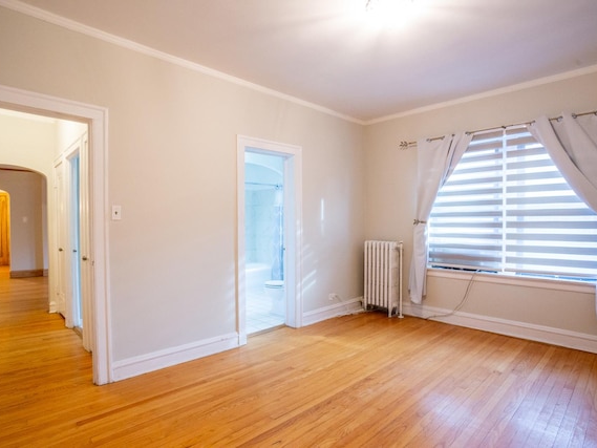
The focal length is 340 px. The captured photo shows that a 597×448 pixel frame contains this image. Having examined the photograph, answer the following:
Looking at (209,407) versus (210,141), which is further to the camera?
(210,141)

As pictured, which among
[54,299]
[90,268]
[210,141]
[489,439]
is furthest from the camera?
[54,299]

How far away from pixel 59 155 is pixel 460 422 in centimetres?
508

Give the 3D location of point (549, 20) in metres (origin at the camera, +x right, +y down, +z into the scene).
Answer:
(1.77, -1.44, 2.45)

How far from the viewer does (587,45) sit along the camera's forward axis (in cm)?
283

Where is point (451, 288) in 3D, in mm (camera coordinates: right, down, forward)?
(1833, 769, 4118)

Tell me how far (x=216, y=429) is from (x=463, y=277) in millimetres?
3199

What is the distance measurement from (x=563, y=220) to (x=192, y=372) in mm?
3713

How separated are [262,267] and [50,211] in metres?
3.39

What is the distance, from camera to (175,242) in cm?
290

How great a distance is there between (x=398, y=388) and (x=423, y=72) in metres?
2.82

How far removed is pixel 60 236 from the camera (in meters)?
4.24

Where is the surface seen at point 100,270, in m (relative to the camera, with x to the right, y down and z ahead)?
(-1.50, 0.35, 2.49)

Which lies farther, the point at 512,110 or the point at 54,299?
the point at 54,299

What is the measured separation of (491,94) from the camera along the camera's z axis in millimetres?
3788

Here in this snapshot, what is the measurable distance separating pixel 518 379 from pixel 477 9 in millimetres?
2733

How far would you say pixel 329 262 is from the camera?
438 centimetres

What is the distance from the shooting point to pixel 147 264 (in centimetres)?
273

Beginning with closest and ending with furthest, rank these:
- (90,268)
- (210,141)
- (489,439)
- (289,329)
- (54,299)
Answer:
(489,439), (90,268), (210,141), (289,329), (54,299)

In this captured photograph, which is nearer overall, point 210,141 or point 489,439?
point 489,439

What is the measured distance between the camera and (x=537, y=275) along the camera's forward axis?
3542mm

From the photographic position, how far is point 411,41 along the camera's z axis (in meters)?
2.71

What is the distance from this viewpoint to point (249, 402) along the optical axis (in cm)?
231
